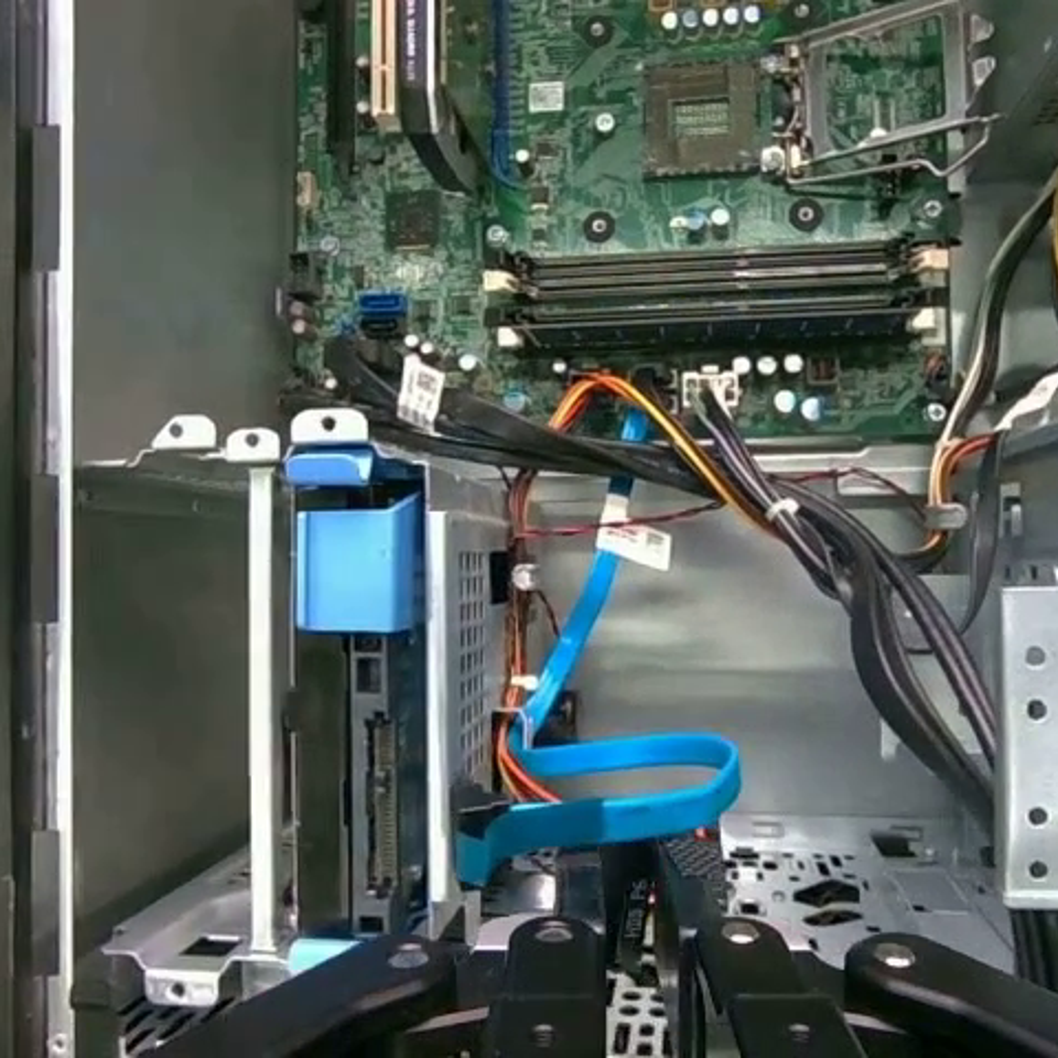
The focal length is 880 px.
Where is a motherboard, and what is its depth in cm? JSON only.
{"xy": [684, 192], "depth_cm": 32.1}
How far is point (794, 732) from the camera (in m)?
0.330
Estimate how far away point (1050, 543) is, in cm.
22.6
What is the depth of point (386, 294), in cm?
33.0
